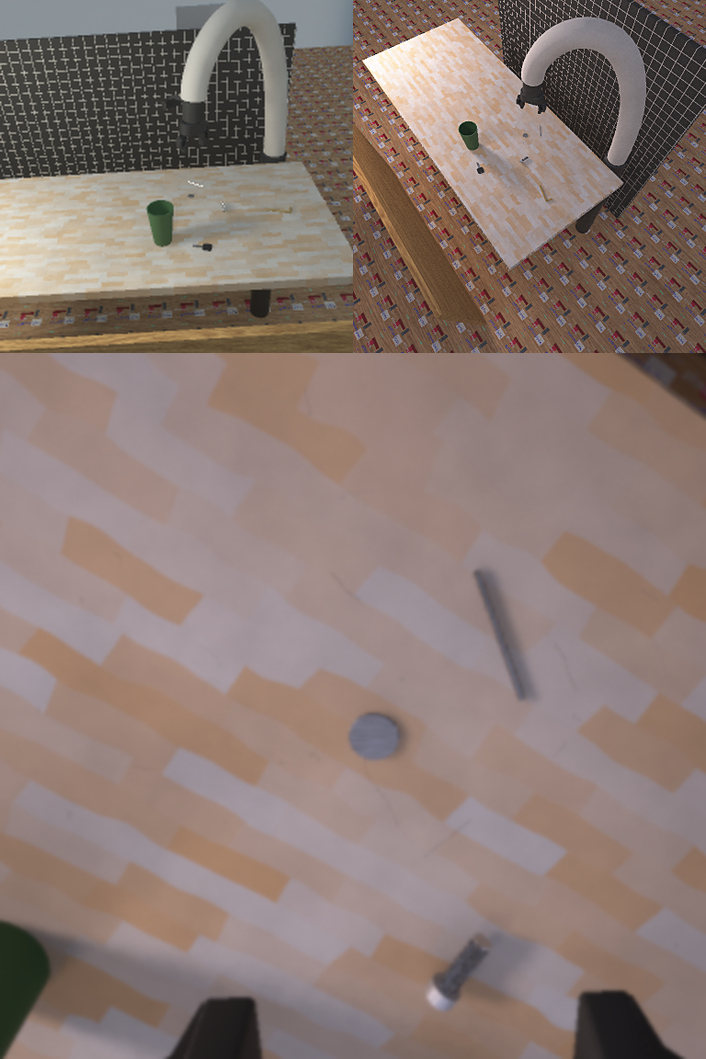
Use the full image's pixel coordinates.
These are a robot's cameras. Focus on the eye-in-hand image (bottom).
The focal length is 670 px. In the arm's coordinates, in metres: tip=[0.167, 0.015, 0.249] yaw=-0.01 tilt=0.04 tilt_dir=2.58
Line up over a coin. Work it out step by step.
Coin: at (374, 736)
Going straight down, the gripper lands at: (424, 712)
Offset right in the image: about -0.022 m
Offset up in the image: about -0.009 m
Image right, in the arm's axes = (cos(yaw), sin(yaw)) = (cos(-0.01), sin(-0.01)) = (1.000, -0.010)
Image up, in the arm's axes = (-sin(yaw), cos(yaw)) = (0.010, 1.000)
Move = offset right * image right + offset up * image up = -0.022 * (1.000, -0.010) + (-0.009) * (0.010, 1.000) = (-0.022, -0.009) m
New position = tip + move = (0.167, 0.015) + (-0.022, -0.009) = (0.145, 0.006) m
Length of the move = sqrt((-0.022)^2 + (-0.009)^2) = 0.024 m
Lined up already (within 0.02 m)? 0.024 >= 0.02, so no
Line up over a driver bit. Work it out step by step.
Driver bit: at (498, 634)
Going straight down, the gripper lands at: (424, 712)
Offset right in the image: about 0.029 m
Offset up in the image: about 0.034 m
Image right, in the arm's axes = (cos(yaw), sin(yaw)) = (cos(-0.01), sin(-0.01)) = (1.000, -0.010)
Image up, in the arm's axes = (-sin(yaw), cos(yaw)) = (0.010, 1.000)
Move = offset right * image right + offset up * image up = 0.029 * (1.000, -0.010) + 0.034 * (0.010, 1.000) = (0.029, 0.034) m
New position = tip + move = (0.167, 0.015) + (0.029, 0.034) = (0.196, 0.049) m
Length of the move = sqrt(0.029^2 + 0.034^2) = 0.045 m
Lined up already (within 0.02 m)? 0.045 >= 0.02, so no
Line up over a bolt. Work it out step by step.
Bolt: at (455, 974)
Going straight down, the gripper lands at: (424, 712)
Offset right in the image: about 0.013 m
Offset up in the image: about -0.124 m
Image right, in the arm's axes = (cos(yaw), sin(yaw)) = (cos(-0.01), sin(-0.01)) = (1.000, -0.010)
Image up, in the arm's axes = (-sin(yaw), cos(yaw)) = (0.010, 1.000)
Move = offset right * image right + offset up * image up = 0.013 * (1.000, -0.010) + (-0.124) * (0.010, 1.000) = (0.012, -0.124) m
New position = tip + move = (0.167, 0.015) + (0.012, -0.124) = (0.179, -0.109) m
Length of the move = sqrt(0.012^2 + (-0.124)^2) = 0.125 m
Lined up already (within 0.02 m)? 0.125 >= 0.02, so no
